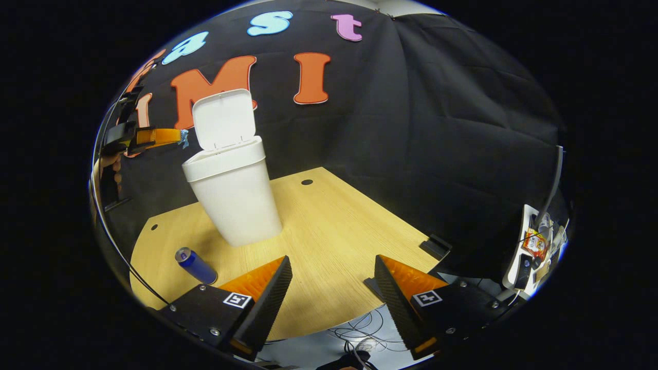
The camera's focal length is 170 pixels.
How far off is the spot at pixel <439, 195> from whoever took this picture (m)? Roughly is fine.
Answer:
0.63 m
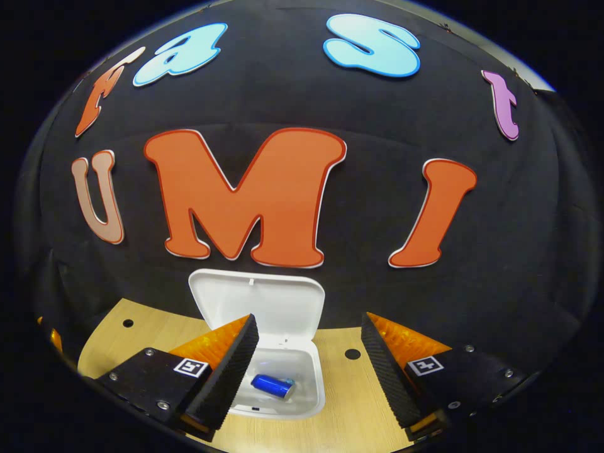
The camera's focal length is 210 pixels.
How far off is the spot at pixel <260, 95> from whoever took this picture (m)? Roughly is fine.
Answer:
0.25 m
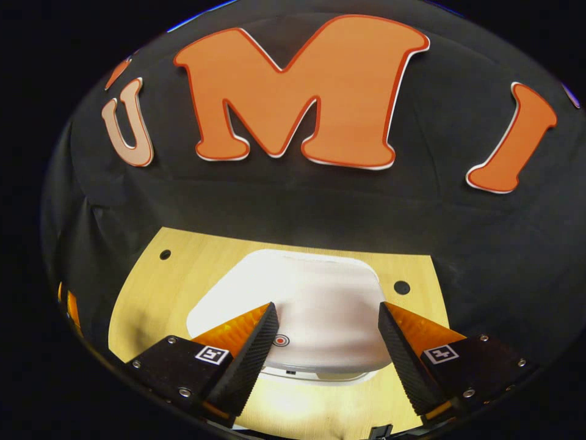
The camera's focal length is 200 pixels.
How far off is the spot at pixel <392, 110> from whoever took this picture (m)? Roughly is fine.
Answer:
0.20 m
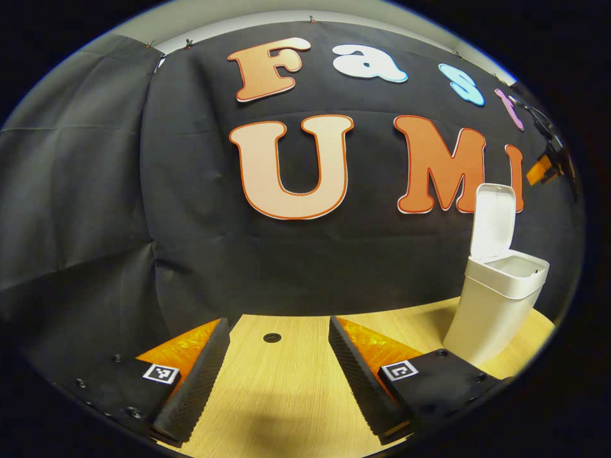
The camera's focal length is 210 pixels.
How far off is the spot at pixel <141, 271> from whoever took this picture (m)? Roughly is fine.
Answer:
0.38 m
